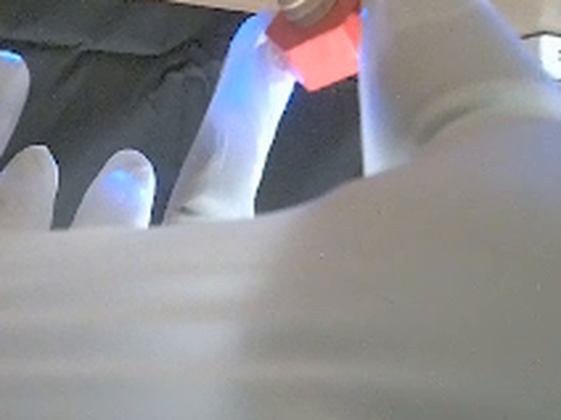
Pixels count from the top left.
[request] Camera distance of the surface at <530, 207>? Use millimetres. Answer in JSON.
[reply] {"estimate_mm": 68}
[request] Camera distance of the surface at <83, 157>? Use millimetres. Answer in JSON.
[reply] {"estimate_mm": 545}
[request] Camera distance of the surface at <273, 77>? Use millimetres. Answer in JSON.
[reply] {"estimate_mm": 136}
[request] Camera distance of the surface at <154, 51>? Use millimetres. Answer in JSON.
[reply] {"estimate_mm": 593}
